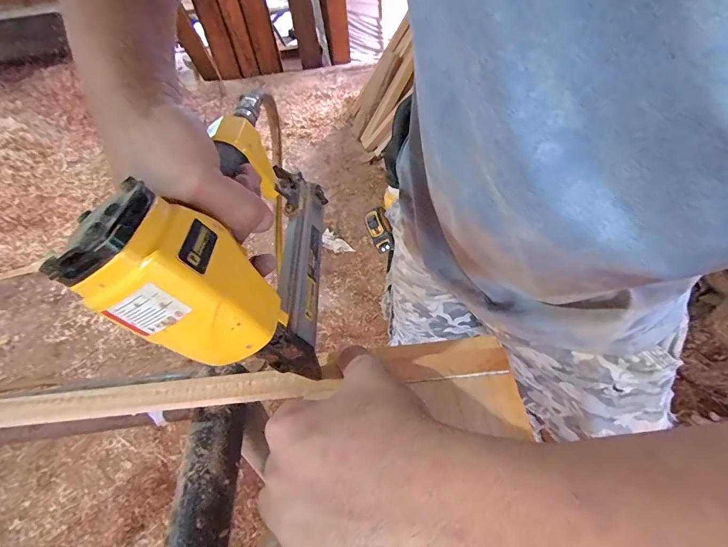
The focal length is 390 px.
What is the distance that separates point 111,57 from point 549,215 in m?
0.265

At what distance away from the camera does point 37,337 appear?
1.386 meters

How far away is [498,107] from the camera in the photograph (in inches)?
7.97

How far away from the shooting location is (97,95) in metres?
0.217

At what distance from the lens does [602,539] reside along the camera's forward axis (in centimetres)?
15.5

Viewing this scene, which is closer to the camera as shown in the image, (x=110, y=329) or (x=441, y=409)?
(x=441, y=409)

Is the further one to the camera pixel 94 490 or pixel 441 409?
pixel 94 490

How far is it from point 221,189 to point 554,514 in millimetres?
231

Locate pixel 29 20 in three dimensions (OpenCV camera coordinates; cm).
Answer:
(-166.6, -125.9, 193.5)

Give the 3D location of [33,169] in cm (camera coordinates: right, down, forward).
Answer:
(-162.4, -51.2, 190.7)

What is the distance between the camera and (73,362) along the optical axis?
134.4 centimetres

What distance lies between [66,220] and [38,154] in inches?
19.10

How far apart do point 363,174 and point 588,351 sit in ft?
5.397

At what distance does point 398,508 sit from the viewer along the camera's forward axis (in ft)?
0.611

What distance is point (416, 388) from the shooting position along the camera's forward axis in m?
0.284

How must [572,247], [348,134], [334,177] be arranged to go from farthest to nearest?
[348,134], [334,177], [572,247]

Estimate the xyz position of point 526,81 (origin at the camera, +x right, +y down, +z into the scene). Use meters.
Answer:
(0.079, -0.093, 0.189)

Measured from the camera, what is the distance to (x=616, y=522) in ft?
0.505

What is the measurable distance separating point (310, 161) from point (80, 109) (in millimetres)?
1353

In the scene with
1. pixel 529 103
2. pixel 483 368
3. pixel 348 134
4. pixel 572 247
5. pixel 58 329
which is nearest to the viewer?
pixel 529 103

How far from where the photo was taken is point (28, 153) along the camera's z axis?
1.931 meters

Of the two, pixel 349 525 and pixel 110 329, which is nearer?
pixel 349 525

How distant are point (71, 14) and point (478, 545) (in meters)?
0.334
